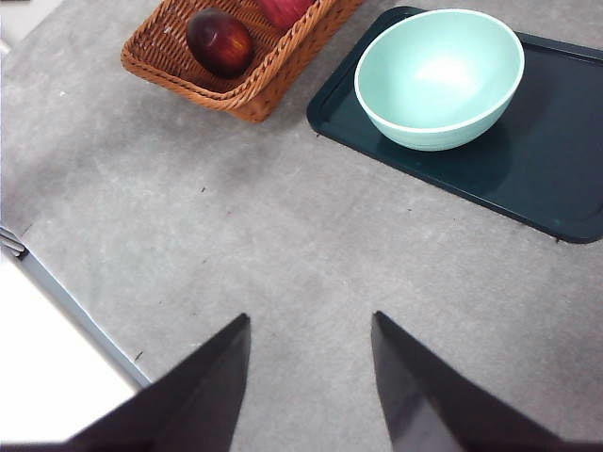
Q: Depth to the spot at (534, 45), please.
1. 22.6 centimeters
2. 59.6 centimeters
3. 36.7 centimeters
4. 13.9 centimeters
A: 3
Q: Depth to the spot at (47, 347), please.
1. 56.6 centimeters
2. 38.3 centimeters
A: 2
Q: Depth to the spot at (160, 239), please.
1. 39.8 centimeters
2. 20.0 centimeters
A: 1
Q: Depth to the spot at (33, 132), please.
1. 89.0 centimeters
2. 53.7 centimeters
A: 2
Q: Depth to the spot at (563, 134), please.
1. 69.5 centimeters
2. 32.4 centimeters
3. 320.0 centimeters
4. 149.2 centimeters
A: 2
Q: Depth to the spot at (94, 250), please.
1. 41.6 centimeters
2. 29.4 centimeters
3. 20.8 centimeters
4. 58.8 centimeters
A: 1
